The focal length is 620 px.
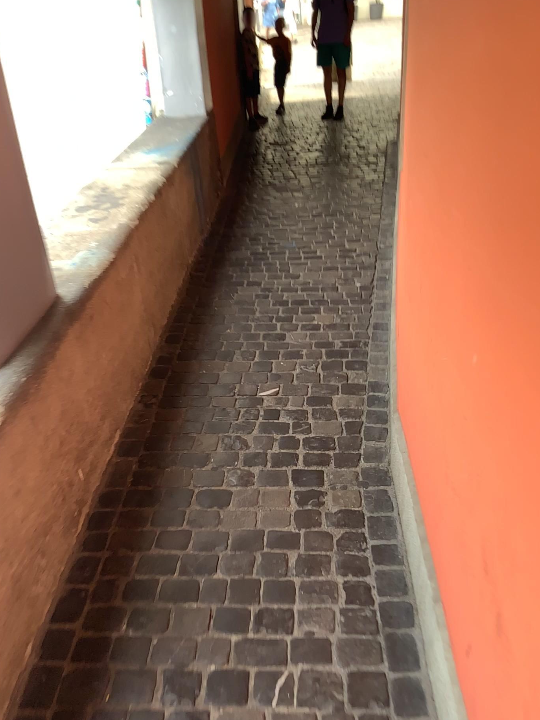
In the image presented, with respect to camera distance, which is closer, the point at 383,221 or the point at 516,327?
the point at 516,327

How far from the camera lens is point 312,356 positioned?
9.07ft

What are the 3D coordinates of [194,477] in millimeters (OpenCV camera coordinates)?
(-255, 399, 2127)

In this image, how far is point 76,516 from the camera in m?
1.91

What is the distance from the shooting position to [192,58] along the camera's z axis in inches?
176

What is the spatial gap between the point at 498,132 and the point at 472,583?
2.52 feet

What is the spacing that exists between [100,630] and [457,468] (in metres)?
1.05

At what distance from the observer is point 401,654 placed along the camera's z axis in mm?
1537

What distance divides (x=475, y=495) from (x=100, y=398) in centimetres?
141

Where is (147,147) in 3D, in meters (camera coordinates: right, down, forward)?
(-0.76, -1.32, 3.87)

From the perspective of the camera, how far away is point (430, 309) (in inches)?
57.1

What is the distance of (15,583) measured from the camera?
150 cm

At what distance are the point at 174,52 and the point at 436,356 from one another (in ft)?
13.0

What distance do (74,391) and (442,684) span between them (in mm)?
1274

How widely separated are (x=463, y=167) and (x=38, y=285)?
1.31 metres

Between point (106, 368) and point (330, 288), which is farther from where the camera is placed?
point (330, 288)

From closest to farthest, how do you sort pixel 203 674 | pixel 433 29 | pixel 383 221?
pixel 433 29, pixel 203 674, pixel 383 221

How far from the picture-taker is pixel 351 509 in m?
1.95

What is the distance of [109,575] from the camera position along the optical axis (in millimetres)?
1801

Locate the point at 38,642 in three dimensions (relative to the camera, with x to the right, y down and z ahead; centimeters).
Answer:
(-60, 73, 162)

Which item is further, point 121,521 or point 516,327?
point 121,521

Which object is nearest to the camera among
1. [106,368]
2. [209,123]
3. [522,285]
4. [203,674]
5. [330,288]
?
[522,285]

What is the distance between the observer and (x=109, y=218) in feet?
8.79
